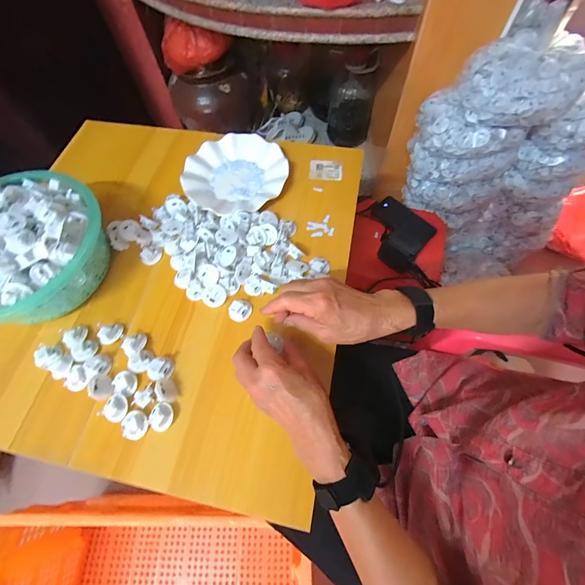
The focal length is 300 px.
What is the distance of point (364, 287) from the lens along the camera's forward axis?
713 millimetres

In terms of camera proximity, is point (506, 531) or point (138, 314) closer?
point (506, 531)

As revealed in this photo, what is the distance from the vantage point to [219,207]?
1.667 feet

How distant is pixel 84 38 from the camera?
3.000 ft

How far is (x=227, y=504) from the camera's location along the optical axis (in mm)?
346

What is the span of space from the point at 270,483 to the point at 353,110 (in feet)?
3.988

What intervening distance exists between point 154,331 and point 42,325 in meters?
0.165

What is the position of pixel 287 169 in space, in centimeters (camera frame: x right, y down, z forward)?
(-0.8, -21.6, 52.0)

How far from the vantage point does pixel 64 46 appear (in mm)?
900

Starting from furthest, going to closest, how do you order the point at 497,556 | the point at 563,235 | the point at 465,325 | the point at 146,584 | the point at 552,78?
the point at 563,235 → the point at 146,584 → the point at 552,78 → the point at 465,325 → the point at 497,556

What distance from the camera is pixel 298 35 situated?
26.84 inches

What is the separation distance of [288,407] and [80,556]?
2.652 ft

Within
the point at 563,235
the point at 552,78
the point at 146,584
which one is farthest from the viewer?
the point at 563,235

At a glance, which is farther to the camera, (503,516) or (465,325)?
(465,325)

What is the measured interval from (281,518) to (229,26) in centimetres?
99.3

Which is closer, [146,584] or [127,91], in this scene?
[146,584]

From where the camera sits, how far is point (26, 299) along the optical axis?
1.173ft

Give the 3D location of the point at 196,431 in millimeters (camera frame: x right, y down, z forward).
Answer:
(-123, 179, 380)

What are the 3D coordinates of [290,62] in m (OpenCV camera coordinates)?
(-0.008, -0.849, 1.097)

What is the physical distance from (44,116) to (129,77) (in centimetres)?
30.3

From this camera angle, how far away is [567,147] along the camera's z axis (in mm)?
649

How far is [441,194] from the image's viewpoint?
784 mm

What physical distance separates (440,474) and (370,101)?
1217 millimetres
